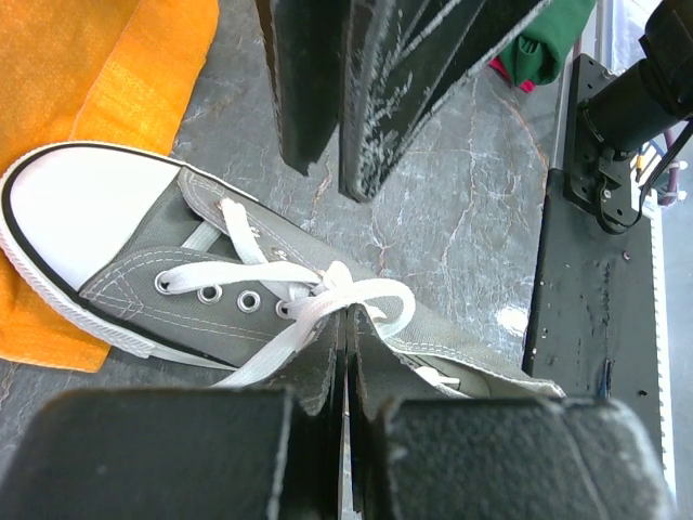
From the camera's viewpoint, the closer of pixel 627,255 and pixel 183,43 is pixel 183,43.
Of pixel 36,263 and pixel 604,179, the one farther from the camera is pixel 604,179.
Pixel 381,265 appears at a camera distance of 26 centimeters.
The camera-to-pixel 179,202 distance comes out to 18 centimeters.
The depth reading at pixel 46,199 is 16 centimeters.
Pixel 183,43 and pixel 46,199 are 13 centimeters apart.
